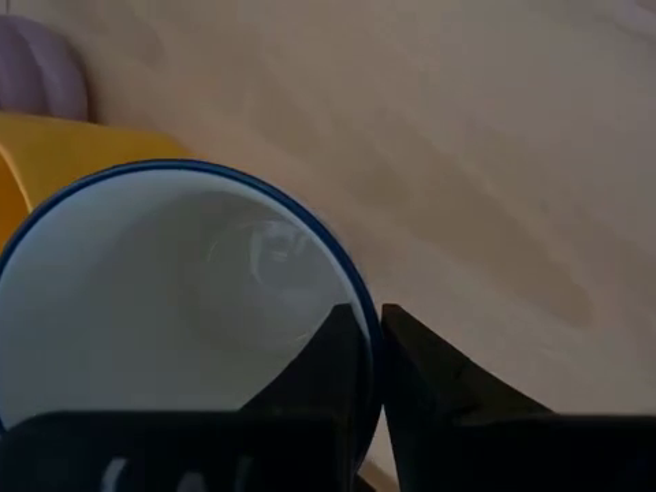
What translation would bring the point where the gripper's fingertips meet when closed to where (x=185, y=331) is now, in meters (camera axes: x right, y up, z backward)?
(-0.057, -0.007, -0.031)

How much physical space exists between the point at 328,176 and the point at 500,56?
84mm

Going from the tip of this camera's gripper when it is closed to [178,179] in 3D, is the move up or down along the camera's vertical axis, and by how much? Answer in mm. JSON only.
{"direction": "up", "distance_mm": 34}

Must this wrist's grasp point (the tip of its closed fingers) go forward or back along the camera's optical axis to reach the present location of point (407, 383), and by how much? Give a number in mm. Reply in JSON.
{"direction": "back", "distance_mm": 32}

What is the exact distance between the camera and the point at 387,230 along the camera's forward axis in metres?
0.196

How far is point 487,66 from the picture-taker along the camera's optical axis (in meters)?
0.166

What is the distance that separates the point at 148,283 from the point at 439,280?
0.386 ft

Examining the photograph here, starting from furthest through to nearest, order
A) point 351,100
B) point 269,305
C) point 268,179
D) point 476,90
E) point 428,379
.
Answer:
1. point 268,179
2. point 351,100
3. point 476,90
4. point 269,305
5. point 428,379

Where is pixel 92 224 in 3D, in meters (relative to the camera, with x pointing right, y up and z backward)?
(-0.055, 0.005, -0.103)

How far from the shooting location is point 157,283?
132 mm

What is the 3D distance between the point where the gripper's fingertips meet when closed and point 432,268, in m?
0.089

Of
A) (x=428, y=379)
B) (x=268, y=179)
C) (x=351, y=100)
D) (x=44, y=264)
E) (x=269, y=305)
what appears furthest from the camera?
(x=268, y=179)

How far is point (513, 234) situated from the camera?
0.174 metres

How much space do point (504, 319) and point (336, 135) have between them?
0.106 metres

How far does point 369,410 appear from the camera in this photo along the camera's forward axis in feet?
0.276

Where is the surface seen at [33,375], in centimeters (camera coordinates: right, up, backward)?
(-7.0, -3.1, -10.4)

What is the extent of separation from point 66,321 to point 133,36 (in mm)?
178

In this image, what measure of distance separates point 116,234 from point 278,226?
0.048 metres

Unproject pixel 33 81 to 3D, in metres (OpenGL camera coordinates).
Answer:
(-0.145, 0.081, -0.219)

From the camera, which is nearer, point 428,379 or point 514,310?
point 428,379

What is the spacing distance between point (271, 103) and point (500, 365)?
15.6cm

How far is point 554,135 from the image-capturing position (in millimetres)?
161

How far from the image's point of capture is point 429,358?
0.244 ft

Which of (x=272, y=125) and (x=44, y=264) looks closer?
(x=44, y=264)

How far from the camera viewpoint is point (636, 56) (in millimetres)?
146

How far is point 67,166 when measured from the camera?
0.167 metres
